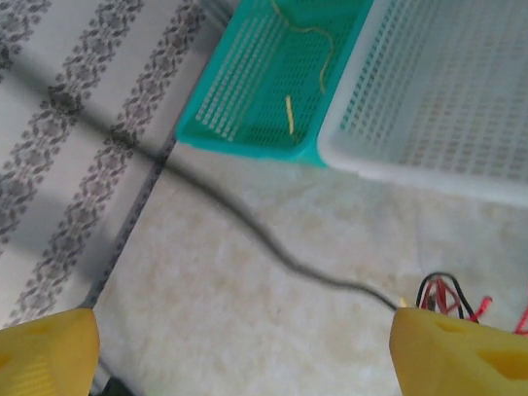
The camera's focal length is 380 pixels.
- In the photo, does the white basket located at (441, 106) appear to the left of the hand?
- nope
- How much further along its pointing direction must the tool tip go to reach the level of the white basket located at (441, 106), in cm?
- 37.0 cm
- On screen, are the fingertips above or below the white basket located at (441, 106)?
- below
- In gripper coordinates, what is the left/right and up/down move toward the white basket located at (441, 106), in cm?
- right by 23.5 cm; down by 4.0 cm
